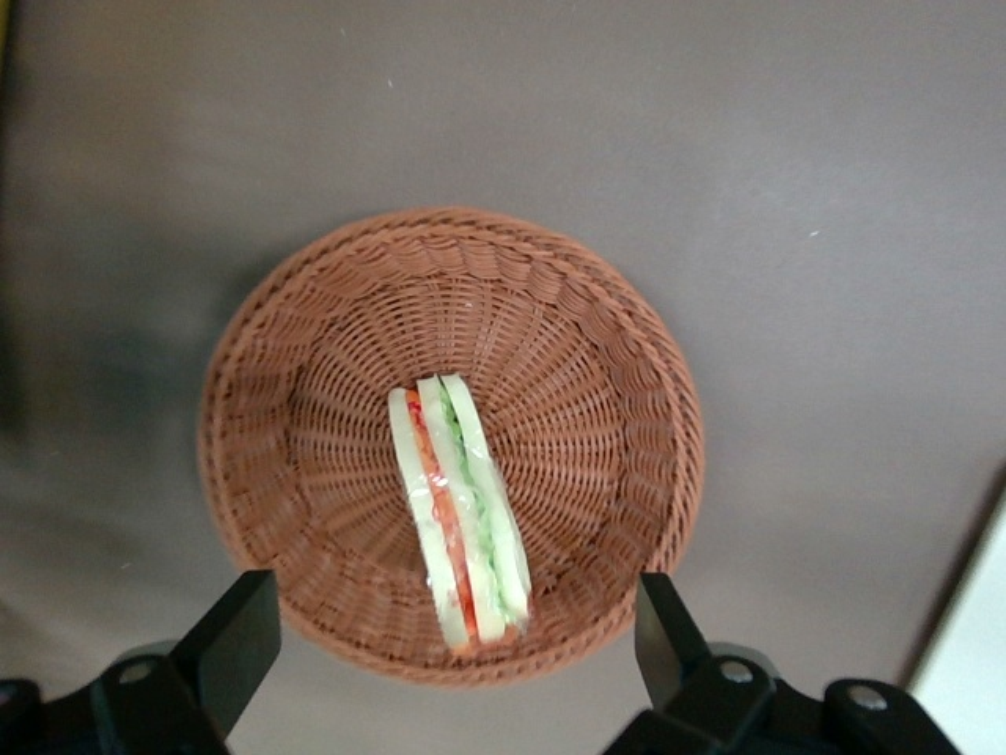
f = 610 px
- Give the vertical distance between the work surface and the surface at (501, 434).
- About 0.6in.
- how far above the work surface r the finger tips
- About 9.3in.
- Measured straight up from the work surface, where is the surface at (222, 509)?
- About 2.1in.
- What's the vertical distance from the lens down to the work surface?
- About 15.0in.
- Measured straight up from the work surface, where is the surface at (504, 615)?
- About 4.7in.
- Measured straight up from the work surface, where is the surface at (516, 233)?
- About 2.0in.
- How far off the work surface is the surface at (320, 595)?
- About 1.6in.
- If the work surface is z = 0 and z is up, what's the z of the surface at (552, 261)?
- About 2.2in.
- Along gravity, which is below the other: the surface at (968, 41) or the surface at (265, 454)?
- The surface at (968, 41).
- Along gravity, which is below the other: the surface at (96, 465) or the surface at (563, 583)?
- The surface at (96, 465).
